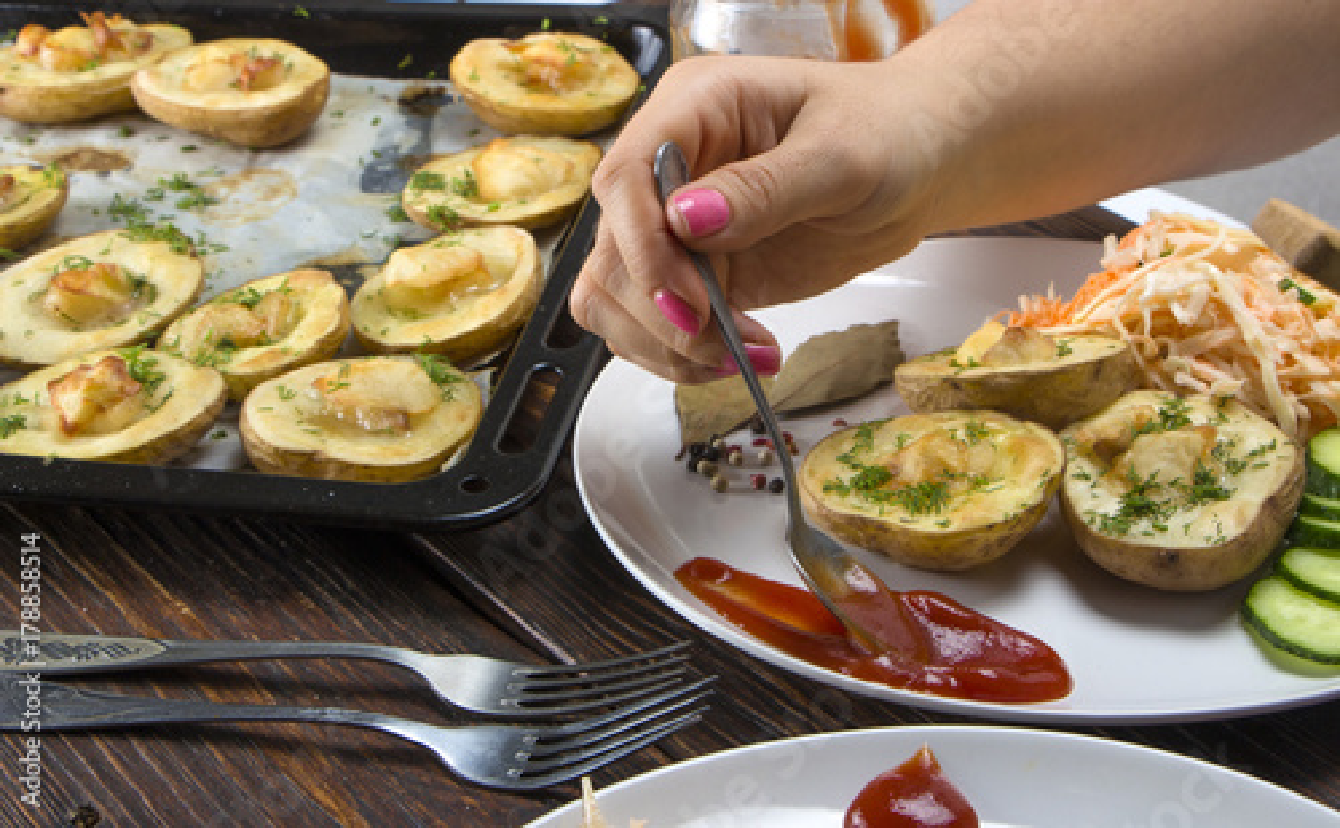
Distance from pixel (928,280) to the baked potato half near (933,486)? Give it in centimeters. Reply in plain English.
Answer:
Best guess: 14.1 centimetres.
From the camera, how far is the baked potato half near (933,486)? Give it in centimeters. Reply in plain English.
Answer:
It's 55.9 centimetres away.
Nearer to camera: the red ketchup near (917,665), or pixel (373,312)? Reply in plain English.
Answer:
The red ketchup near (917,665).
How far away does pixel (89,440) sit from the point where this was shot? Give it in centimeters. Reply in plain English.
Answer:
I'd say 61.9 centimetres.
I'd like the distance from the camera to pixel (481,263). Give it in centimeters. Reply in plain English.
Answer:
The depth is 70.9 centimetres.
